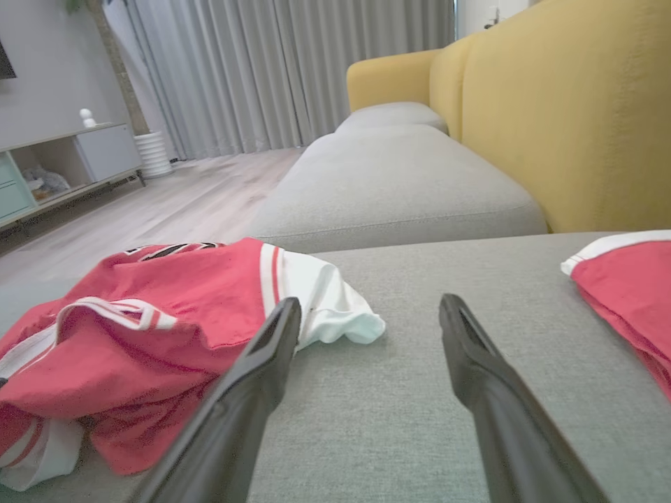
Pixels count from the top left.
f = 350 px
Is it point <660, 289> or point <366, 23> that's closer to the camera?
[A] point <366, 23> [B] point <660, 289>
B
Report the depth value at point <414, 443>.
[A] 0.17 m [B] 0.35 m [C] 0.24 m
A
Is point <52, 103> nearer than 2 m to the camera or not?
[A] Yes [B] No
B
